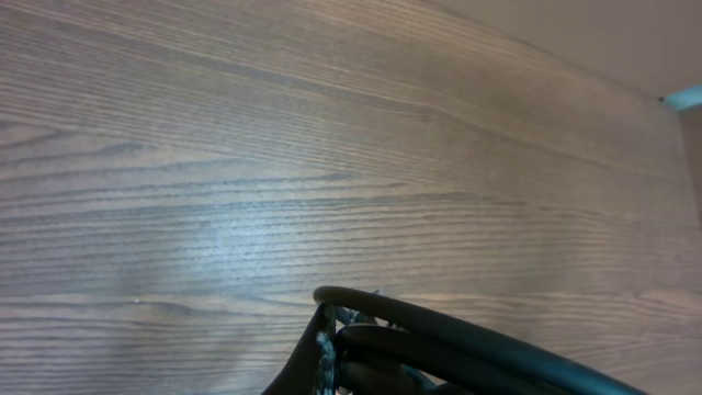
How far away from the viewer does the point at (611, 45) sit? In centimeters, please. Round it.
55 centimeters from the camera.

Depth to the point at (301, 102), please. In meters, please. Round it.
0.36 meters, roughly.

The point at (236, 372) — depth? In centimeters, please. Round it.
Around 29 centimeters.

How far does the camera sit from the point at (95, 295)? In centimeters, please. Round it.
It's about 26 centimeters away.

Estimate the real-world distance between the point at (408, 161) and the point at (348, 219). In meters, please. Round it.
Somewhere around 0.10 meters.

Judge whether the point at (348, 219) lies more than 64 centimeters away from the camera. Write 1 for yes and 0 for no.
0

